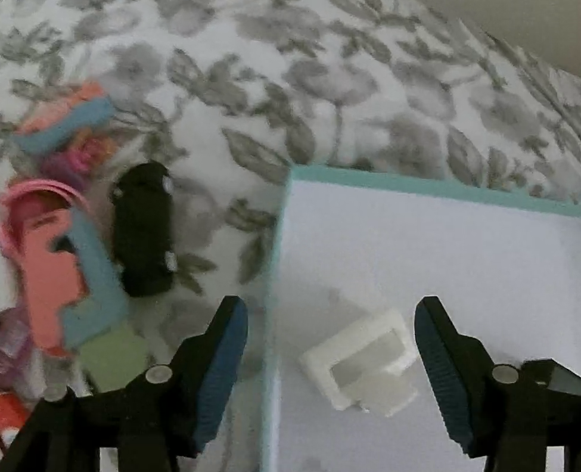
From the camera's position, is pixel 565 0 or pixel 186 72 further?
pixel 565 0

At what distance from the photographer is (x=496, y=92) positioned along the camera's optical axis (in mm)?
280

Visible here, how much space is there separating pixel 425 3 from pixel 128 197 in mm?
348

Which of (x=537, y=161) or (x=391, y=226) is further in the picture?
(x=537, y=161)

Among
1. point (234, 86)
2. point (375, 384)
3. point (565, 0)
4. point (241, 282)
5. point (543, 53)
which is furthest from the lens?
point (543, 53)

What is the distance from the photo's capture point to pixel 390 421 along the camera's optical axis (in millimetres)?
182

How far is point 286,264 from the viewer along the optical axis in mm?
206

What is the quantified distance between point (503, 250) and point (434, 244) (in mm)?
56

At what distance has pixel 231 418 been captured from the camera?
17.9 cm

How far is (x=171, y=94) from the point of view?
24.0 centimetres

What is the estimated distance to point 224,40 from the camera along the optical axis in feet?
0.861

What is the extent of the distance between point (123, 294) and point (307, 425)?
11.5cm

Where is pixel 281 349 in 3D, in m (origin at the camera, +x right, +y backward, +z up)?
(-0.006, -0.191, -0.061)

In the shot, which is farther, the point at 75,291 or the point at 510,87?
the point at 510,87

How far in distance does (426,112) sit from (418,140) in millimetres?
37

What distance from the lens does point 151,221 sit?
0.184m

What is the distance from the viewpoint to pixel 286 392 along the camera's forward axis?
7.22 inches

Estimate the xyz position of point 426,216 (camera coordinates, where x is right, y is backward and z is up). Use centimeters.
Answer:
(8.7, -22.3, 1.2)

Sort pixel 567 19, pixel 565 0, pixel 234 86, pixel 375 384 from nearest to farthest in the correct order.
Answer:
pixel 375 384 < pixel 234 86 < pixel 565 0 < pixel 567 19

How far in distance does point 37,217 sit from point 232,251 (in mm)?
114

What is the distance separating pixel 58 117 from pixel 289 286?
0.186m

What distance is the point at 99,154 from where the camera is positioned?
0.186 metres

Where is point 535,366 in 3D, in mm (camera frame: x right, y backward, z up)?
(151, -183, -86)
